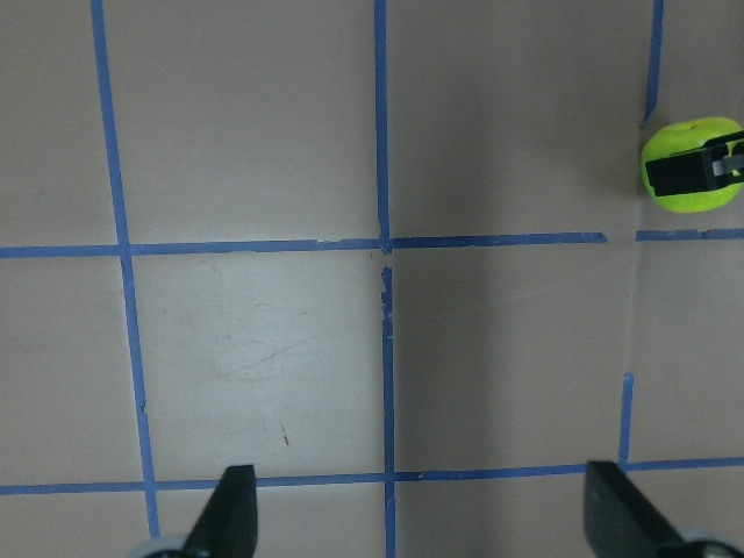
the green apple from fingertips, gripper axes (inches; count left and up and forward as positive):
(-9, 6, 12)
